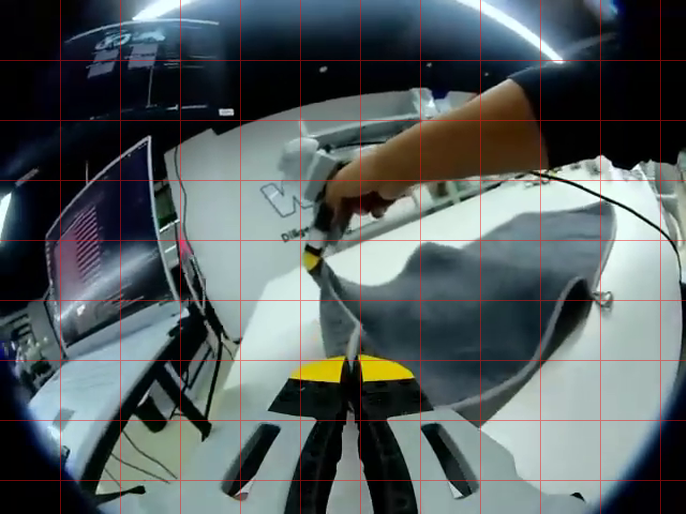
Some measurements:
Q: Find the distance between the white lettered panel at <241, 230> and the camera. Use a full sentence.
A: The white lettered panel at <241, 230> has a depth from the camera of 2.42 meters.
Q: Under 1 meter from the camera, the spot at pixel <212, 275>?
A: no
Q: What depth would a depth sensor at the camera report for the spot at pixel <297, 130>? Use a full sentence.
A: The depth of the spot at pixel <297, 130> is 2.58 meters.
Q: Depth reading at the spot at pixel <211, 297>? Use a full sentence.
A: Measured from the camera, the spot at pixel <211, 297> is 2.24 meters away.
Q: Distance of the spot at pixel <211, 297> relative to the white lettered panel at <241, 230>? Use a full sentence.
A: A string stretched from the white lettered panel at <241, 230> to the spot at pixel <211, 297> would measure 0.84 meters.
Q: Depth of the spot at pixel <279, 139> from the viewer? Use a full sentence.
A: The z-distance from the camera to the spot at pixel <279, 139> is 2.52 meters.
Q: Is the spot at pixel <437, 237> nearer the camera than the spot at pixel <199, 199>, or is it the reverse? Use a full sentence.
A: The nearer to the camera, of the spot at pixel <437, 237> and the spot at pixel <199, 199>, is the spot at pixel <437, 237>.
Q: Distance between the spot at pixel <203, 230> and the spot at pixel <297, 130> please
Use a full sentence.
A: The distance of the spot at pixel <203, 230> from the spot at pixel <297, 130> is about 1.71 meters.
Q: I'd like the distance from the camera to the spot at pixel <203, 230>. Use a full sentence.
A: In camera coordinates, the spot at pixel <203, 230> has a depth of 2.20 meters.
